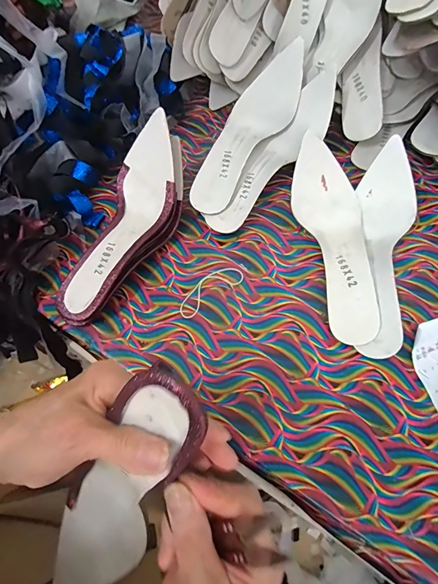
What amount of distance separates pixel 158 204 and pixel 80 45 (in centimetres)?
29.4

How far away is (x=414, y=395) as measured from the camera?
13.67 inches

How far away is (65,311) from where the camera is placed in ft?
1.204

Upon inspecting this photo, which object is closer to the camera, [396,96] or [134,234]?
[134,234]

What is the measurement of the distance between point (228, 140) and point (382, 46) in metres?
0.250

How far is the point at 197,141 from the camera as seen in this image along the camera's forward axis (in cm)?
51.6

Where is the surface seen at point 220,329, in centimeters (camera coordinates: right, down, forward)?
(0.2, 4.4, 38.3)

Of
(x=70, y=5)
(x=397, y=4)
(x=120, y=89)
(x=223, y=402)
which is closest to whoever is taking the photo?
(x=223, y=402)

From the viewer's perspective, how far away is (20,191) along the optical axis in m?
0.389

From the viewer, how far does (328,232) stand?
1.363 feet

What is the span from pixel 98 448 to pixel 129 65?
1.635 ft

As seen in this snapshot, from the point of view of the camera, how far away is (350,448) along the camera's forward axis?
1.073 feet

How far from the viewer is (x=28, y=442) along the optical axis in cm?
18.7

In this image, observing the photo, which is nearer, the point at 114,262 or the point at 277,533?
the point at 114,262

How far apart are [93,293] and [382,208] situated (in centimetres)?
36.9

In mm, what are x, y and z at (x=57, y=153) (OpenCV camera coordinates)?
(-211, -182, 429)

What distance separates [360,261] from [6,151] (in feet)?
1.384

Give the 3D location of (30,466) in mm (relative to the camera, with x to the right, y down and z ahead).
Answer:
(-110, 102, 191)

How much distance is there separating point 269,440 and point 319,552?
76.8 cm

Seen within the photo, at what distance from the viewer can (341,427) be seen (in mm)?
335

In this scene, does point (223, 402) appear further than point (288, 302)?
No

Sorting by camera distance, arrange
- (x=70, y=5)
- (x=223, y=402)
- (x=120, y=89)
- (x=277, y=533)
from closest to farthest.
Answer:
(x=223, y=402) → (x=120, y=89) → (x=70, y=5) → (x=277, y=533)

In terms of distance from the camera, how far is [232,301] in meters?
0.398
